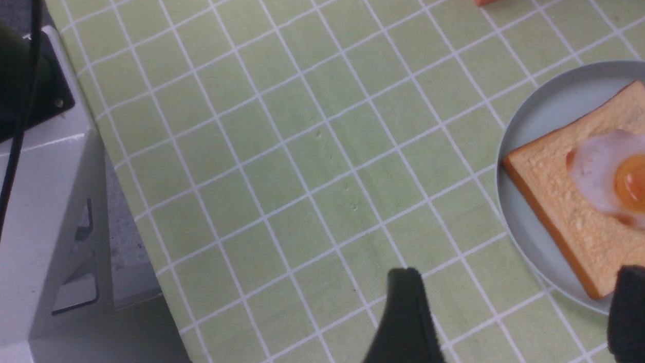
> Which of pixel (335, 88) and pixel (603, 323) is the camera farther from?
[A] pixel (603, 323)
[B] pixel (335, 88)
B
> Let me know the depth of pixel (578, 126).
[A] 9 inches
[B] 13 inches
B
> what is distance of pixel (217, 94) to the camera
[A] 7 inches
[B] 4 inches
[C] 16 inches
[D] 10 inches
C
